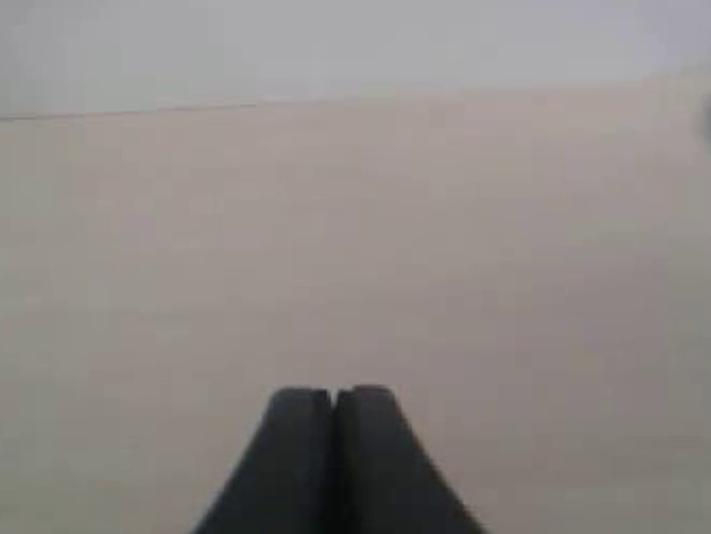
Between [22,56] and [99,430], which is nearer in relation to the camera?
[99,430]

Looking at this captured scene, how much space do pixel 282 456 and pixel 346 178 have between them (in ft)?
1.61

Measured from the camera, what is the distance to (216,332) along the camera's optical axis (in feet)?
1.54

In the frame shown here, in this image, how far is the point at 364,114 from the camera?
2.139ft

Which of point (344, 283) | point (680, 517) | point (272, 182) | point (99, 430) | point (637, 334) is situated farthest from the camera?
point (272, 182)

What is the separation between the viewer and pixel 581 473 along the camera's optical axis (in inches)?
15.50

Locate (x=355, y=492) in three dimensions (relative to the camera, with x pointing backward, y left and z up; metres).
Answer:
(-0.095, 0.000, -0.020)

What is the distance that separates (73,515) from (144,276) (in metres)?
0.15

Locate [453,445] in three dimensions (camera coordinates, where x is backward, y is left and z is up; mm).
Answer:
(-408, -37, -67)

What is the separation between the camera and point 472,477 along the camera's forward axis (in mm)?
393

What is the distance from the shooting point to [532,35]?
65.2 cm

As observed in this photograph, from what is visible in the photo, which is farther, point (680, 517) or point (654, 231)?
point (654, 231)

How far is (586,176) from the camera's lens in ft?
1.90

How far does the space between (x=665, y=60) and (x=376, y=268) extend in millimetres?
278

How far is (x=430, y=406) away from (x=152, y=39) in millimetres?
333

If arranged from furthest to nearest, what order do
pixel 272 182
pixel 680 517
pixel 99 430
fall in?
1. pixel 272 182
2. pixel 99 430
3. pixel 680 517

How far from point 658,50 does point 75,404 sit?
1.404ft

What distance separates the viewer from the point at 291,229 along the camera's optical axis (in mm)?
540

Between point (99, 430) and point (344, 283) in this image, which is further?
point (344, 283)

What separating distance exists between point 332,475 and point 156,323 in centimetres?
39.0

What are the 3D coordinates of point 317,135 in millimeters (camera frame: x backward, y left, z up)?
(-629, 23, 79)

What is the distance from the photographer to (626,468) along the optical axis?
395 millimetres

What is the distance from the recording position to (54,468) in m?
0.40
